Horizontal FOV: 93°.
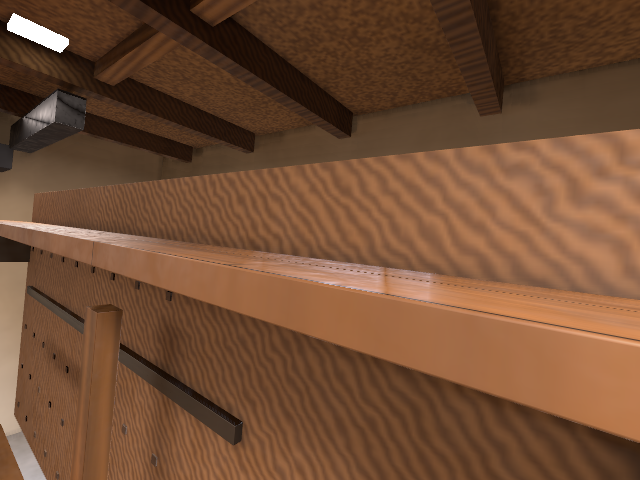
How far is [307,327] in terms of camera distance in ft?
0.73

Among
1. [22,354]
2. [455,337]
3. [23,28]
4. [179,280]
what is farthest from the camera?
[22,354]

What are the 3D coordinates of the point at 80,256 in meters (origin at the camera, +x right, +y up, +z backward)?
(-0.408, -0.028, -0.516)

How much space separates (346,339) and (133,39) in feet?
5.97

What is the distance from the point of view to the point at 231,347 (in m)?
0.65

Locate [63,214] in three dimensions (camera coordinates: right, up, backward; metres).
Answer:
(-1.200, 0.119, -1.419)

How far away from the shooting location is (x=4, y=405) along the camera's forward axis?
277.9 centimetres

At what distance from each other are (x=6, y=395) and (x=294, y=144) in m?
3.48

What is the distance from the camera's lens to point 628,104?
1.32 m

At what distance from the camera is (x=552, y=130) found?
147.6 cm

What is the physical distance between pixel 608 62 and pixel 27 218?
14.142 ft

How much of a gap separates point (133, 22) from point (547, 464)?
1933 millimetres

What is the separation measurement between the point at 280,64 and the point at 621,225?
1.57 meters

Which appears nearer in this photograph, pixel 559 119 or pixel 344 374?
pixel 344 374

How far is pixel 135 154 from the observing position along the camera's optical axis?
351.8 centimetres

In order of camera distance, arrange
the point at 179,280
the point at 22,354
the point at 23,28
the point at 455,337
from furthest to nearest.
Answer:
the point at 22,354 > the point at 23,28 > the point at 179,280 > the point at 455,337

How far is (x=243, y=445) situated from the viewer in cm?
61.4

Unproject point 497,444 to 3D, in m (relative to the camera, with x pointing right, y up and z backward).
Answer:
(0.210, -0.242, -0.359)

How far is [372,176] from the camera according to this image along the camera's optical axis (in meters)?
0.48

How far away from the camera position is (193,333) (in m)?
0.74

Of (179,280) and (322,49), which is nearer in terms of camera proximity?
(179,280)

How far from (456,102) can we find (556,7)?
0.66m

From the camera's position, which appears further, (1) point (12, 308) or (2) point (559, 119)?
(1) point (12, 308)
